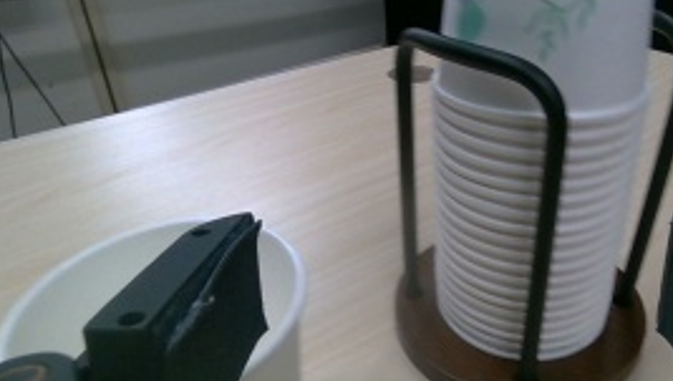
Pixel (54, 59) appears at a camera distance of 1.449 m.
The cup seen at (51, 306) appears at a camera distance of 0.159 m.
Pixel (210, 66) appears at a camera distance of 1.652 m.
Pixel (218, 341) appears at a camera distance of 0.082 m.
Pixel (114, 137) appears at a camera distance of 0.435 m.
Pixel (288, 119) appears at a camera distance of 0.446 m.
